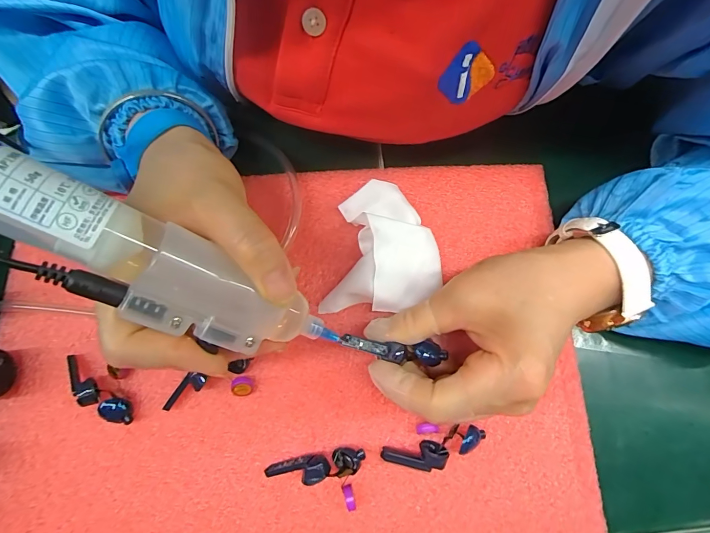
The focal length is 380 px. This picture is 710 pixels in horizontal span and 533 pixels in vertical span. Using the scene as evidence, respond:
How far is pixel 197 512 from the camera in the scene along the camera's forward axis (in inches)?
8.08

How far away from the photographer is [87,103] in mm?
204

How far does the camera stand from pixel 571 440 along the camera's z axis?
0.705 ft

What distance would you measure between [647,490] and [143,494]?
0.282 metres

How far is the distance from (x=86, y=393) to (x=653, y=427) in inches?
12.80

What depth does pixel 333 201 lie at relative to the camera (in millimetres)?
252

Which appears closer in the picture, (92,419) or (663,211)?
(663,211)

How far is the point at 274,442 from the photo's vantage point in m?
0.215

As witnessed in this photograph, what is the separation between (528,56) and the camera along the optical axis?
0.584 ft

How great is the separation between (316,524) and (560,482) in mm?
135

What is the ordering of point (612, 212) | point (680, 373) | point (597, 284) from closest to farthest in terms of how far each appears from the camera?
point (597, 284)
point (612, 212)
point (680, 373)

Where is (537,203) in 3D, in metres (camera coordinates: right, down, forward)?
(0.121, -0.042, 0.252)

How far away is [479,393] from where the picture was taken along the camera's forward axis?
0.159m

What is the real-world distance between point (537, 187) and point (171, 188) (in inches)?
8.73

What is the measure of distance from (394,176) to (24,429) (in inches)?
10.44

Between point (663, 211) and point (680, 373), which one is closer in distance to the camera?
point (663, 211)

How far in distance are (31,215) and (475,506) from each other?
23.7 cm

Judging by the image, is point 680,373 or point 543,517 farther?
point 680,373

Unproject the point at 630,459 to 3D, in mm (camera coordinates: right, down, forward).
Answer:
(159, 111, 220)

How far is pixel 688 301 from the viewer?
0.644ft

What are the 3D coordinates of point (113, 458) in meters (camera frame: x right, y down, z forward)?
(-0.135, 0.107, 0.212)

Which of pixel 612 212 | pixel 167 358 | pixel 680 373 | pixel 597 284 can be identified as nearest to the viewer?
pixel 167 358

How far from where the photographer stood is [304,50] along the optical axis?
196mm
